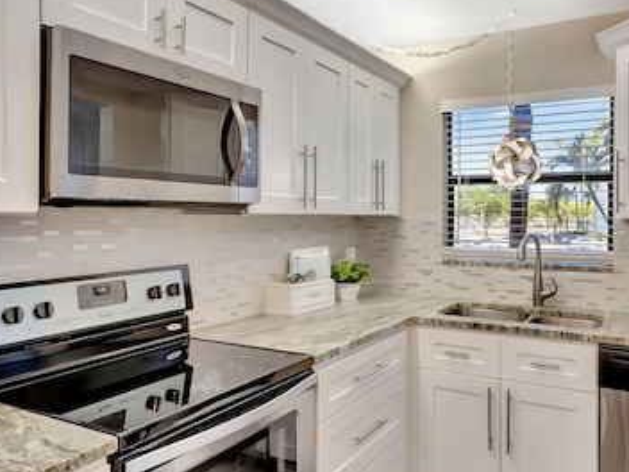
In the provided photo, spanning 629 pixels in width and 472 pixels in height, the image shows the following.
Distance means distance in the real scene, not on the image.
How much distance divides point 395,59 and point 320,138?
1.16 metres

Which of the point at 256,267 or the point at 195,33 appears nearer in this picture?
the point at 195,33

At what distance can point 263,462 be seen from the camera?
1.71 meters

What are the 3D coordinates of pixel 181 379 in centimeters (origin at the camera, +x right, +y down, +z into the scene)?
(-38, 42, 169)

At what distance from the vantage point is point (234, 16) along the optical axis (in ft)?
6.66

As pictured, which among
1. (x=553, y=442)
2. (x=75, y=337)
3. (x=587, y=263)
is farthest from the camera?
(x=587, y=263)

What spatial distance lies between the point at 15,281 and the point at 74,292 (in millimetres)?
165

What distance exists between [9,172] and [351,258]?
2.14m

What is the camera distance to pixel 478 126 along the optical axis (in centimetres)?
323

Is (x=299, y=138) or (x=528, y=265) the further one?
(x=528, y=265)

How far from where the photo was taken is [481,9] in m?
2.72

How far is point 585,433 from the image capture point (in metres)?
2.23

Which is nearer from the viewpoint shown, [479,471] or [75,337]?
[75,337]

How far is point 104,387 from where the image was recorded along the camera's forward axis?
5.47 ft

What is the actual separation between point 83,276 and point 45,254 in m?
0.13

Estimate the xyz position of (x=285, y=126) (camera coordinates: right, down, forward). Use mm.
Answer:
(-118, -467, 2359)

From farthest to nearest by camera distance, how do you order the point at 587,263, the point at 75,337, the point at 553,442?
1. the point at 587,263
2. the point at 553,442
3. the point at 75,337

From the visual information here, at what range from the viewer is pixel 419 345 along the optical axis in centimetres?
263

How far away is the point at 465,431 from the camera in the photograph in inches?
98.9

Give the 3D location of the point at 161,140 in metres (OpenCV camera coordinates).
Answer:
(-0.45, -0.29, 1.69)

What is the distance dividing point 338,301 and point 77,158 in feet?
6.08

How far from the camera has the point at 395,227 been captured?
3.45 meters

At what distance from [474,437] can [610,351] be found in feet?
2.34
